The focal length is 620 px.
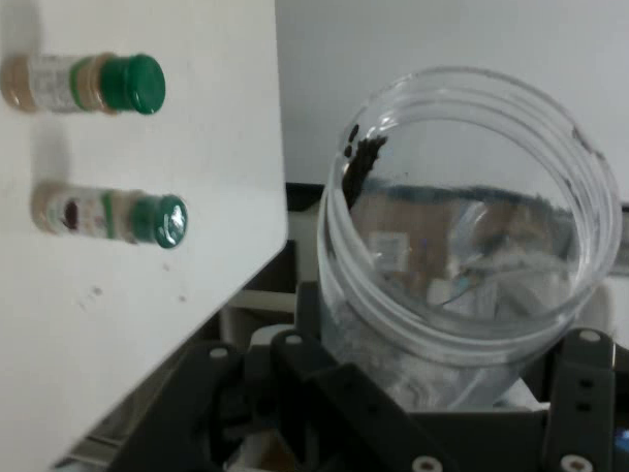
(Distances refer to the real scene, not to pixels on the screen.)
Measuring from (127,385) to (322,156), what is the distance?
0.67 meters

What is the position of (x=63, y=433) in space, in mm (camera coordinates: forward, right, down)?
(480, -191, 151)

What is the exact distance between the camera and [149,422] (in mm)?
114

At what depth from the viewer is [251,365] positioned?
0.14 meters

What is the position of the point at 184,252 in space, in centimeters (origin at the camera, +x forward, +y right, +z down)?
(62.8, -13.1, 1.7)

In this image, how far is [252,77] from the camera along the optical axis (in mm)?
744

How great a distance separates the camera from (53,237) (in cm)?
45.7

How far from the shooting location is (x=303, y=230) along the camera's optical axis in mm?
1271

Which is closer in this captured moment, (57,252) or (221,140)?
(57,252)

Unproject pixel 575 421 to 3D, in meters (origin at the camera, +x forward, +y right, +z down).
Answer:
(0.108, 0.045, 0.032)

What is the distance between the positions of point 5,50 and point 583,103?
33.08 inches

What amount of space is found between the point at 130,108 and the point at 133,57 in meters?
0.03

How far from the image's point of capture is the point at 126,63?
374mm

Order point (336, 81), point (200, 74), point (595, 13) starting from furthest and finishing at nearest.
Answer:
point (336, 81)
point (595, 13)
point (200, 74)

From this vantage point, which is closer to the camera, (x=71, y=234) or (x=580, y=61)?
(x=71, y=234)

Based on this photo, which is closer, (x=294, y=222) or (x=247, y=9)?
(x=247, y=9)

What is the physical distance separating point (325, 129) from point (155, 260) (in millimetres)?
592

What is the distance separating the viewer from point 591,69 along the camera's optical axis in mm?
947

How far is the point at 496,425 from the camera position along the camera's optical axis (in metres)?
0.12

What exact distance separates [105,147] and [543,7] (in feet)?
2.31

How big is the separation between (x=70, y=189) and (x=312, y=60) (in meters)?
0.69

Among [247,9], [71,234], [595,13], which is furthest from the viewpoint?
[595,13]

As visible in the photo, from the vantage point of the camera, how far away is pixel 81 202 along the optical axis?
425 mm
